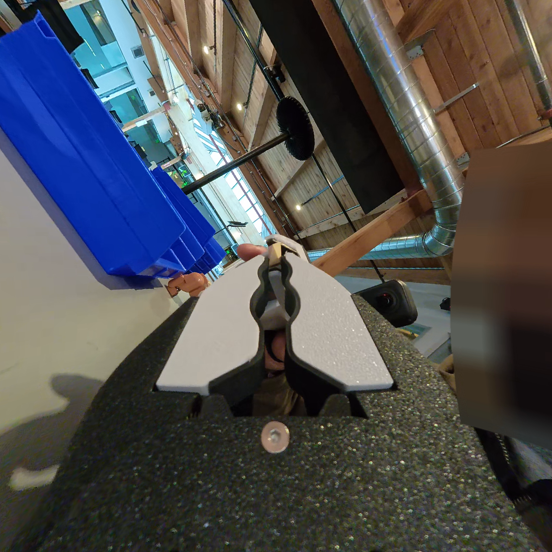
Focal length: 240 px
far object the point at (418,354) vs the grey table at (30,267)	the grey table at (30,267)
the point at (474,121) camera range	2029 millimetres
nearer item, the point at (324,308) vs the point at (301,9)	the point at (324,308)
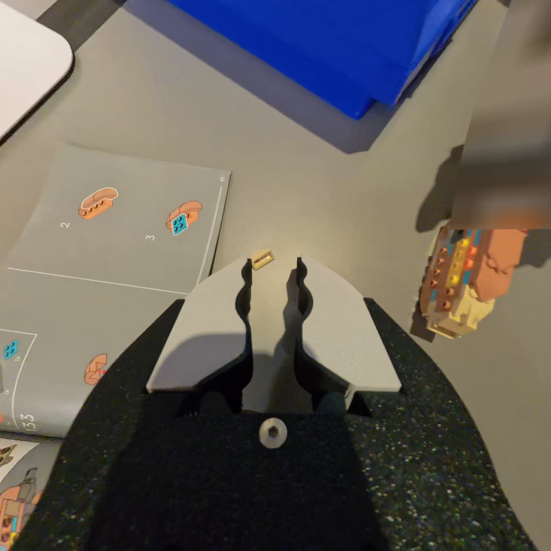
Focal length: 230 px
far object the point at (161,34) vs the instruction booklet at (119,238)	the point at (161,34)
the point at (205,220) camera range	163 millimetres
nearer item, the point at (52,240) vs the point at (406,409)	the point at (406,409)
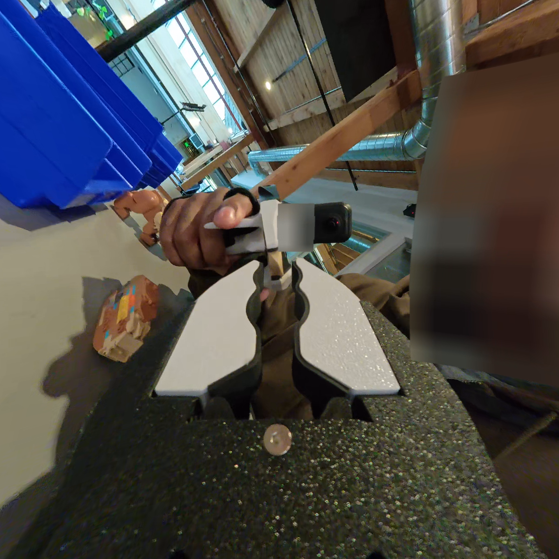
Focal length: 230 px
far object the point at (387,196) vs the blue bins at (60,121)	the point at (387,196)
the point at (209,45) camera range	4742 millimetres
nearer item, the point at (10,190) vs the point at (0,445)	the point at (0,445)
